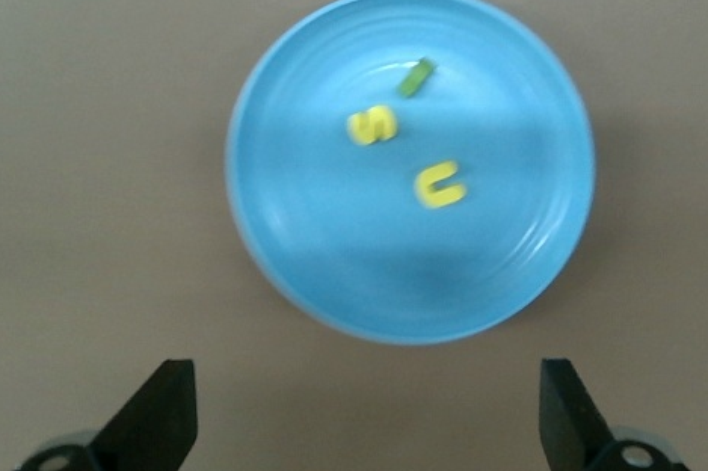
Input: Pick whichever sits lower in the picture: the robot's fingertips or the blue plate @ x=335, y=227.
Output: The robot's fingertips
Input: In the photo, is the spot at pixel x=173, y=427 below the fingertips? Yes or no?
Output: Yes
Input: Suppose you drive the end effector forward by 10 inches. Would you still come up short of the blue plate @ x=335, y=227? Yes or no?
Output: No
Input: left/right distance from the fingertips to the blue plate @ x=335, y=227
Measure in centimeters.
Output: 3.1 centimeters left
